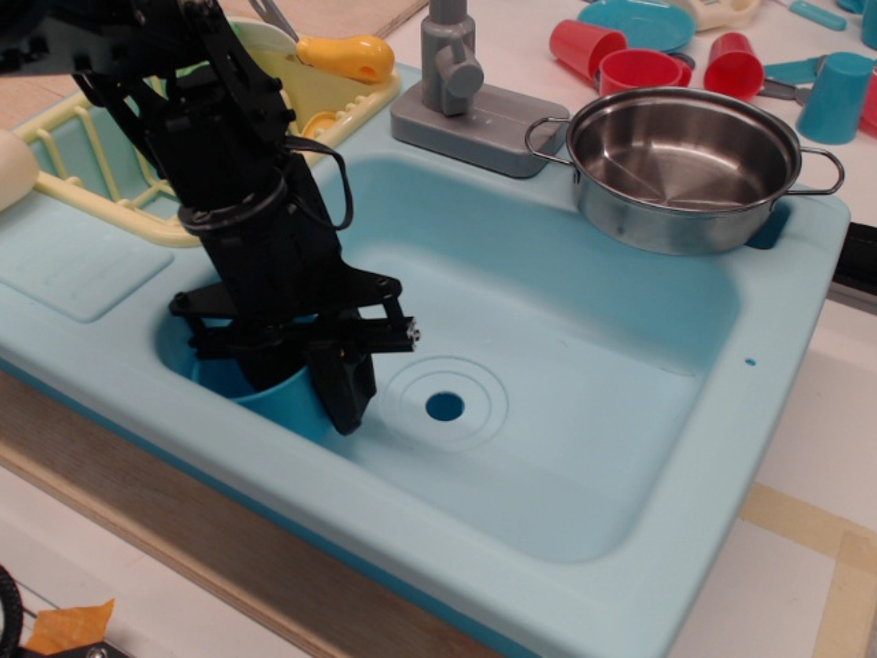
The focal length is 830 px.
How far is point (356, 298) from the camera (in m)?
0.307
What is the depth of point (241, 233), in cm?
29.2
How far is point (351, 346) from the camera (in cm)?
32.5
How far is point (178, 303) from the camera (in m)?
0.338
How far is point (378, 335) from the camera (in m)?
0.317
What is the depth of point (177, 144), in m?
0.273
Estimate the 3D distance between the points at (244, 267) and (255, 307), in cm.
1.9
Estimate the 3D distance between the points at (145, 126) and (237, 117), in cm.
3.0
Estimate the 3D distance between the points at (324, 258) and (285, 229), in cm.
3.0
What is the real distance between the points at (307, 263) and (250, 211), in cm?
4.2
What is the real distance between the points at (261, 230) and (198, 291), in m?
0.065
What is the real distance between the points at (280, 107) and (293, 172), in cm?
2.5
